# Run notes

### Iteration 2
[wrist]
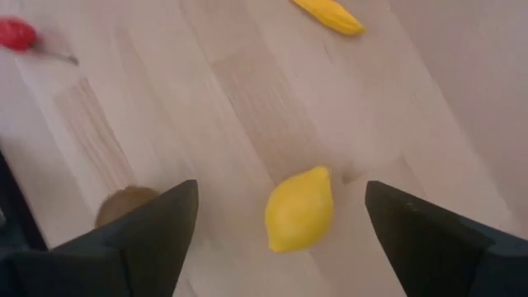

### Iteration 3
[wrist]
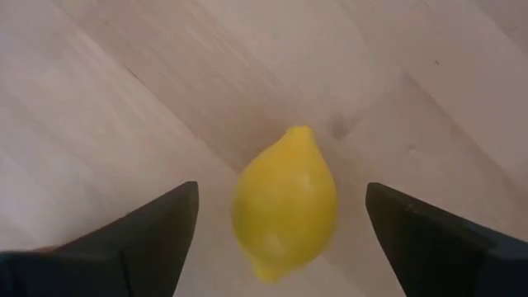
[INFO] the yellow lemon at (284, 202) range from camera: 99mm
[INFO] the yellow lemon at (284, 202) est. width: 45mm
